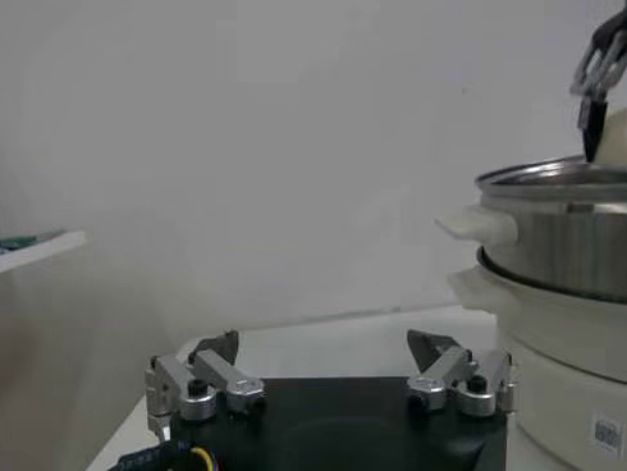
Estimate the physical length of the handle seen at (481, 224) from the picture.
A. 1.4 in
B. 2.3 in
B
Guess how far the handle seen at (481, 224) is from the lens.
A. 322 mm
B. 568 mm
A
